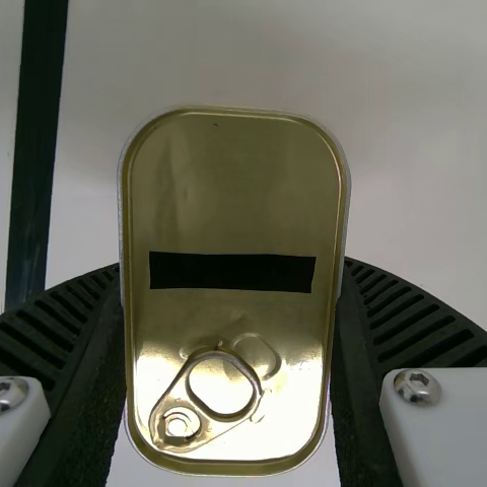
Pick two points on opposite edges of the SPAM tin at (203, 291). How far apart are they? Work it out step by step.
Real size: about 5.3 cm
Edge pixels: (120, 289), (337, 296)
Size in pixels = sqrt((337 - 120)^2 + (296 - 289)^2) = 217 px
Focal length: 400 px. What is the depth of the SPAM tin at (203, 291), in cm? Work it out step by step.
Depth = focal length * real size / size in pixels = 400 * 5.3 / 217 = 9.8 cm
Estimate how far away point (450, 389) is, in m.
0.062
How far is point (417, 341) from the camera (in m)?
0.081
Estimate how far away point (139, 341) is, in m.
0.099
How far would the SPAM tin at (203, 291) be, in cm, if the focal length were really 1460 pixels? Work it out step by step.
Depth = focal length * real size / size in pixels = 1460 * 5.3 / 217 = 35.7 cm
